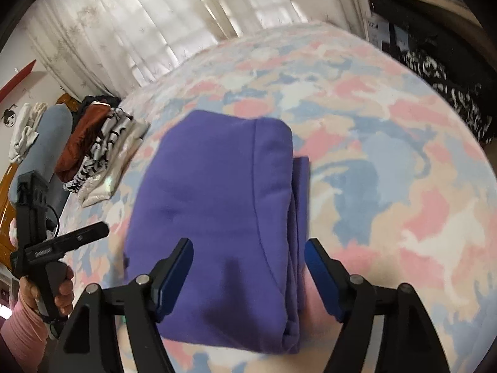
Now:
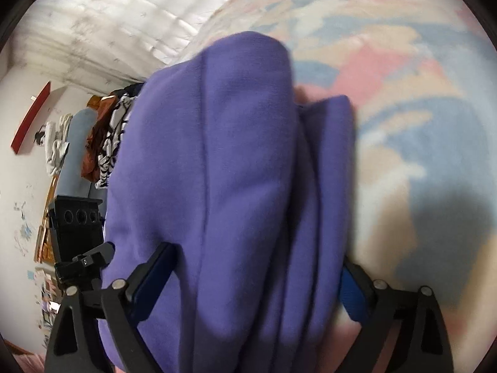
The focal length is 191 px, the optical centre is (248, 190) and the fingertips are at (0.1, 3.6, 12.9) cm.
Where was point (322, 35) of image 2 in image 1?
[297, 114]
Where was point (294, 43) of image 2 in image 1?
[278, 114]
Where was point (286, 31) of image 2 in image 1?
[273, 102]
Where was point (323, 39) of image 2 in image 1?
[297, 117]
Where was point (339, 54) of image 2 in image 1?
[306, 130]
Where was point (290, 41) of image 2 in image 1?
[275, 112]
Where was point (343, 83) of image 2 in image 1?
[306, 149]
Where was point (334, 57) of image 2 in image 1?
[303, 132]
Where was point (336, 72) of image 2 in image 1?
[303, 141]
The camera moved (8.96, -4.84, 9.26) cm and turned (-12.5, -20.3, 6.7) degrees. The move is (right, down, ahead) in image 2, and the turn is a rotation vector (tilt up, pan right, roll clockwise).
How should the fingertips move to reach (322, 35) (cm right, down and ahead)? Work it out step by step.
In image 1: (297, 114)
Lens distortion: too large to triangulate
Estimated depth ≈ 14.3 cm
Right of the camera ≈ 7.9 cm
Down from the camera ≈ -16.7 cm
Offset = (right, down, depth) - fingertips = (7.9, -16.7, 14.3) - (0.1, 3.6, 12.9) = (7.8, -20.3, 1.4) cm
Is that point where the fingertips would close? no
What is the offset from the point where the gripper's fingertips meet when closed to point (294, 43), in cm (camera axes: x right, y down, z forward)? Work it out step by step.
In image 1: (278, 114)
Lens distortion: too large to triangulate
Estimated depth ≈ 17.2 cm
Right of the camera ≈ 5.4 cm
Down from the camera ≈ -17.4 cm
Offset = (right, down, depth) - fingertips = (5.4, -17.4, 17.2) - (0.1, 3.6, 12.9) = (5.3, -21.0, 4.3) cm
Is that point where the fingertips would close? no
